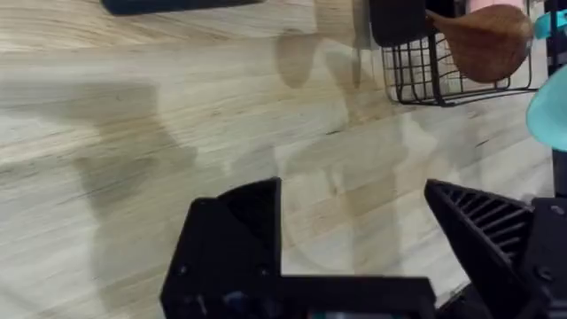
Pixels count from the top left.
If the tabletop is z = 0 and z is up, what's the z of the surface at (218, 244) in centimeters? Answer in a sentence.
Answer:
Measured up from the tabletop, the surface at (218, 244) is at 26.7 centimeters.
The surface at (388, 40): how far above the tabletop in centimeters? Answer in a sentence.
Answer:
Measured up from the tabletop, the surface at (388, 40) is at 5.4 centimeters.
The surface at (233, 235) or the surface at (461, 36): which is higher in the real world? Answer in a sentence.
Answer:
Of the surface at (233, 235) and the surface at (461, 36), the surface at (233, 235) is higher.
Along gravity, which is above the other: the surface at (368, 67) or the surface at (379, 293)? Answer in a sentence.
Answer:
Of the surface at (368, 67) and the surface at (379, 293), the surface at (379, 293) is higher.
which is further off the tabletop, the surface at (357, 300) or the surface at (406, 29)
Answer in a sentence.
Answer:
The one that's higher is the surface at (357, 300).
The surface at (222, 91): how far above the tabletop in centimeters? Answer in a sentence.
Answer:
Measured up from the tabletop, the surface at (222, 91) is at 0.0 centimeters.
